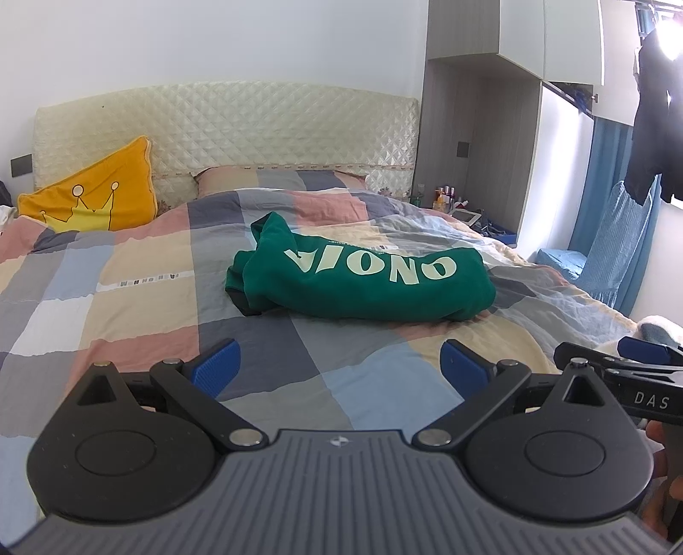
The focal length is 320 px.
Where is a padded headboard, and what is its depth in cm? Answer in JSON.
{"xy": [197, 126], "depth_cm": 107.7}
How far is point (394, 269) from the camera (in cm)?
60.7
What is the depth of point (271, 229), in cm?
64.3
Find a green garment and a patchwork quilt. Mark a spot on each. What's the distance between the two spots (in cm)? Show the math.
Green garment: at (316, 276), depth ~ 55.2 cm
Patchwork quilt: at (136, 297), depth ~ 56.2 cm
Gap across the image ~ 38.2 cm
Depth gap = 56.2 - 55.2 = 1.0 cm
Straight-line distance = sqrt(gap across the image**2 + depth gap**2) = sqrt(38.2**2 + 1.0**2) = 38.2 cm
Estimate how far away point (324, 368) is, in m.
0.460
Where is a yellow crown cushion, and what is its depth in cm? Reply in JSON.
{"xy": [112, 193], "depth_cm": 88.7}
